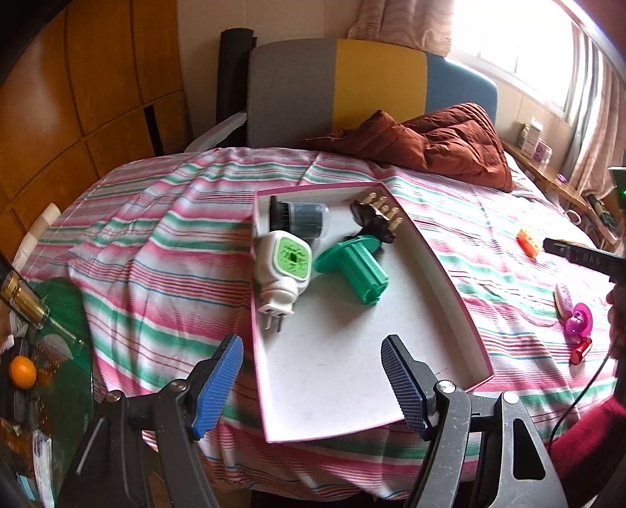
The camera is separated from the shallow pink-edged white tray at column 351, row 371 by 0.18 m.
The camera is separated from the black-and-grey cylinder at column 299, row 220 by 0.25 m.
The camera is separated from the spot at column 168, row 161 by 0.50 m.
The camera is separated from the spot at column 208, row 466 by 0.13 m.
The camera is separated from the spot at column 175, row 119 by 0.95 m.
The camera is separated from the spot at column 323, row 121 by 0.84 m.
